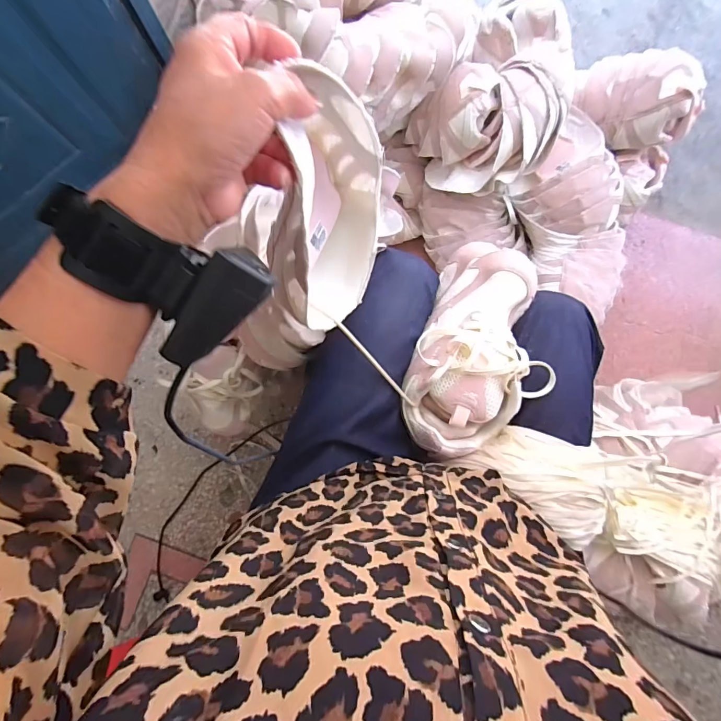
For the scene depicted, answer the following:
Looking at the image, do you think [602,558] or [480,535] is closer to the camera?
[480,535]

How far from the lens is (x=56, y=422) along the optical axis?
0.644 feet

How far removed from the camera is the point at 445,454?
17.85 inches

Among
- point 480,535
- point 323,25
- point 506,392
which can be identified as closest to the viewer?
point 480,535

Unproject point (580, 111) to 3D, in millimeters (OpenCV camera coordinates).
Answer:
(407, -462, 775)

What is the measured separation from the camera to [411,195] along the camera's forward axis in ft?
2.875

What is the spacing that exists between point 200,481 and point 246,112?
83.1 centimetres

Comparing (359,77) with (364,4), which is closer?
(359,77)

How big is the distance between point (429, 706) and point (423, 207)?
83.1 cm

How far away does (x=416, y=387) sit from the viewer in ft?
1.475

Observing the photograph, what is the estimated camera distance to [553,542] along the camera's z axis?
1.178 ft

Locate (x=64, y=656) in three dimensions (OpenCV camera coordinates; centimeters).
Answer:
(-14.6, 14.6, 20.6)

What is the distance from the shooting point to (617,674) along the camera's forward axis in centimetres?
19.8

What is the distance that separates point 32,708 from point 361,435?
0.309m

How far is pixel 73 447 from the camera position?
203 mm

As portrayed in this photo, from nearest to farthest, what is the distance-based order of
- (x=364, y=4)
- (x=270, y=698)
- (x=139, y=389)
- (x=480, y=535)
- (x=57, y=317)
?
(x=270, y=698) < (x=57, y=317) < (x=480, y=535) < (x=364, y=4) < (x=139, y=389)

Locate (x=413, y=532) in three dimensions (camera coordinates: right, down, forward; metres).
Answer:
(0.039, 0.127, 0.309)

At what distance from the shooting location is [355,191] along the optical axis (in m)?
0.389

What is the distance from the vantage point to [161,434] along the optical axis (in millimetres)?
896

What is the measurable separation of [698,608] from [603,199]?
706 mm

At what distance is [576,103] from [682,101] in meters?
0.173

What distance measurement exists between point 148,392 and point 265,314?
58.3cm

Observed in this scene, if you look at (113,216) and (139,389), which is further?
(139,389)
